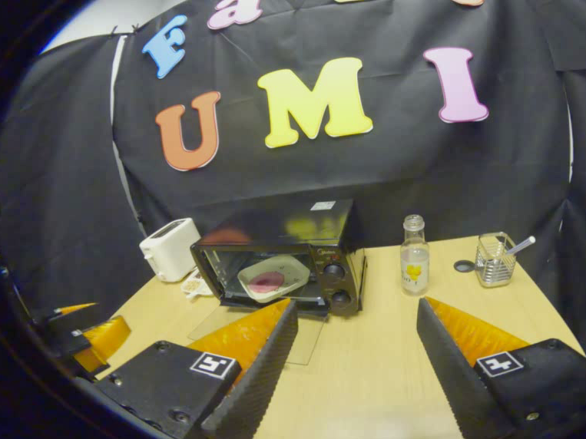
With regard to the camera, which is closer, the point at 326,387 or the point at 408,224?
the point at 326,387

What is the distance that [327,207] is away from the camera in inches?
22.75

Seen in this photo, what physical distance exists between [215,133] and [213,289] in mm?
566

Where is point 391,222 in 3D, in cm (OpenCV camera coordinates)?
(30.0, 1.1, 71.0)

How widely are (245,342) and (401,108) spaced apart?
2.357 ft

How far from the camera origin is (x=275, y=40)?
2.038ft

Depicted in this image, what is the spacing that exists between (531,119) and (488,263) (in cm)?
57.3

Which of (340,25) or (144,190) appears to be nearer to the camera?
(340,25)

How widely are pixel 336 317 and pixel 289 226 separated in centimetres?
23.5

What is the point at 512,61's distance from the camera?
37.1 cm

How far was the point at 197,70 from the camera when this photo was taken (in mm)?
698

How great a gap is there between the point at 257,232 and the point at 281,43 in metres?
0.70

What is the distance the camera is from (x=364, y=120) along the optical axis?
63.7 centimetres

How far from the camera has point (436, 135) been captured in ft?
1.87

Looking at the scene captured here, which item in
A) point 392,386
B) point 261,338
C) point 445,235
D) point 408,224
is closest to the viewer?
point 261,338

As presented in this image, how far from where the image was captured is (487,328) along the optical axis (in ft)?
0.26

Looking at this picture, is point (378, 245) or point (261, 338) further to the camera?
point (378, 245)

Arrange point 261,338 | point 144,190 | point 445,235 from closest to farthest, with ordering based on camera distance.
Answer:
point 261,338 → point 445,235 → point 144,190

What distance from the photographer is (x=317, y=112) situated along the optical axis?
0.67m

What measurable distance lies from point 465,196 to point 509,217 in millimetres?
195

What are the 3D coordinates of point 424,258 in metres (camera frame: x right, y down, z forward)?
(0.251, 0.090, 0.423)

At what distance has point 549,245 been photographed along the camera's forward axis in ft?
1.69

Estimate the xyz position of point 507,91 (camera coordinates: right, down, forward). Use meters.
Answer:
(0.617, -0.449, 0.426)
